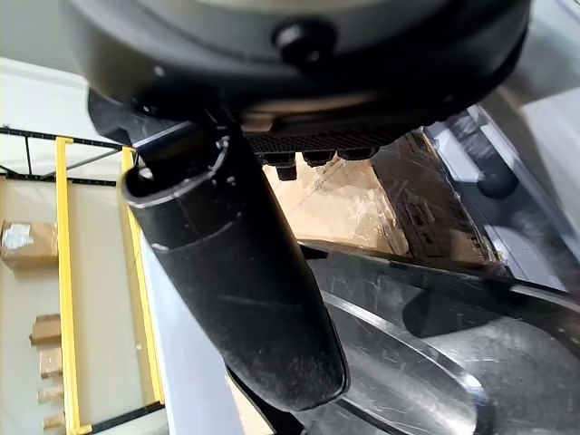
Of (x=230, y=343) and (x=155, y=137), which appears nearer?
(x=155, y=137)

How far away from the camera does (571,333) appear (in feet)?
0.34

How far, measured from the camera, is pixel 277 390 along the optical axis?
8.5cm

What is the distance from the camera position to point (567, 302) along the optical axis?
4.14 inches

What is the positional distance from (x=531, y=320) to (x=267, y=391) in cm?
11.0

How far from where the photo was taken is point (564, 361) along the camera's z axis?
0.11 meters

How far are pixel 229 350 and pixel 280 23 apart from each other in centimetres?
7.6

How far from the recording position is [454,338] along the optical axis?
12.3cm

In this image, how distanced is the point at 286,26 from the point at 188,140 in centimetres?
2.7

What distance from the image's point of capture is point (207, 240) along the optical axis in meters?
0.06

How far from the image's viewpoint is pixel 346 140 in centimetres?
7.1

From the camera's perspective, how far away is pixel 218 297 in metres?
0.07

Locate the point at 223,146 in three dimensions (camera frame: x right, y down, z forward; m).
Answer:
(-0.013, -0.016, 0.057)

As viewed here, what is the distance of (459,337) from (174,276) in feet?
0.41

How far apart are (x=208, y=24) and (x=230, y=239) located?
0.04 metres

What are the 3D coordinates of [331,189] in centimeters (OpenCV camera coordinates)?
(3.4, -2.9, 21.8)

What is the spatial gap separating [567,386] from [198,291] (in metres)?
0.15

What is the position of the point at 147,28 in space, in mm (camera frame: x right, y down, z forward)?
(-21, -30, 41)

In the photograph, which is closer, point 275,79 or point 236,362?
point 275,79

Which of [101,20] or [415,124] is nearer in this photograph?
[101,20]

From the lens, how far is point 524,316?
0.367 ft
